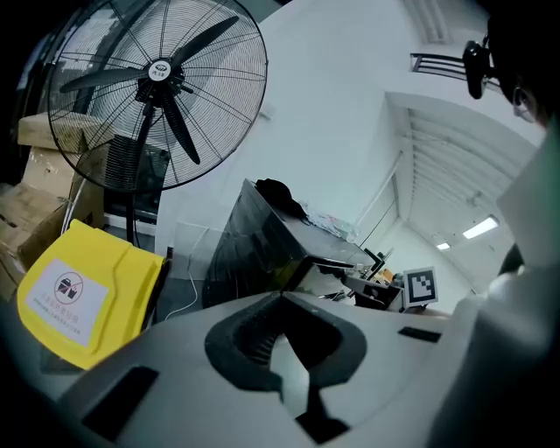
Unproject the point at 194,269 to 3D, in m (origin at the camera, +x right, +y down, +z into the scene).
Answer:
(-0.587, 0.302, 0.792)

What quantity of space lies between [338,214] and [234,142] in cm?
143.1

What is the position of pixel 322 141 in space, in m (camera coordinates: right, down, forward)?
(0.338, -0.680, 0.926)

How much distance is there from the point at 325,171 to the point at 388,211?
2999 millimetres

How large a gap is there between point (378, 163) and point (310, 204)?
121.8cm

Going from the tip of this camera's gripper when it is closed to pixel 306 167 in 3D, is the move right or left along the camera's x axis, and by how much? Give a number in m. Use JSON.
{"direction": "right", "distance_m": 0.206}

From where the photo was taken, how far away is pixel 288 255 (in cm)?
26.6

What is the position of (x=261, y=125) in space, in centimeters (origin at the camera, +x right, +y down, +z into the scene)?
(-11.7, -62.2, 69.7)

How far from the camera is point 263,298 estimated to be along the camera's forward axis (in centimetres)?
9.4

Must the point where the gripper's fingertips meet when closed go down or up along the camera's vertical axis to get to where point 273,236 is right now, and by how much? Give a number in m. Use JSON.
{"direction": "up", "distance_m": 0.028}

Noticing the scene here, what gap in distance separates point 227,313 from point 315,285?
255mm

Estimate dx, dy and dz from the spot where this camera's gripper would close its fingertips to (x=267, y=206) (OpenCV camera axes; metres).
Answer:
(-0.045, -0.111, 0.266)

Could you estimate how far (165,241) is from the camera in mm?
756

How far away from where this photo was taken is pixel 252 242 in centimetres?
39.2

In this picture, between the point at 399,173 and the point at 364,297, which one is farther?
the point at 399,173

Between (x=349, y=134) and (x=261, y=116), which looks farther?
(x=349, y=134)

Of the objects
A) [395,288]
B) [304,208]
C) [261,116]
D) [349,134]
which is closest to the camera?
[395,288]

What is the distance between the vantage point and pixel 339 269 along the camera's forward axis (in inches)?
11.69

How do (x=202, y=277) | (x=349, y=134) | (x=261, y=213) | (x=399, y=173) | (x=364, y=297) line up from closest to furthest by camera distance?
(x=364, y=297) < (x=261, y=213) < (x=202, y=277) < (x=349, y=134) < (x=399, y=173)

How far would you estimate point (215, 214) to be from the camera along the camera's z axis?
0.860 m

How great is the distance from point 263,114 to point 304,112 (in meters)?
0.303

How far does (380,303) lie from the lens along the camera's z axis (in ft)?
0.663

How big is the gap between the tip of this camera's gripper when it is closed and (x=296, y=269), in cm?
13.7

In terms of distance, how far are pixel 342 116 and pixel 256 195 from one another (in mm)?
1097

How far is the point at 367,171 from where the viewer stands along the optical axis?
1409 millimetres

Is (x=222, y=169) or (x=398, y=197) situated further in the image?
(x=398, y=197)

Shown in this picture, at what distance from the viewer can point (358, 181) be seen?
141.8 centimetres
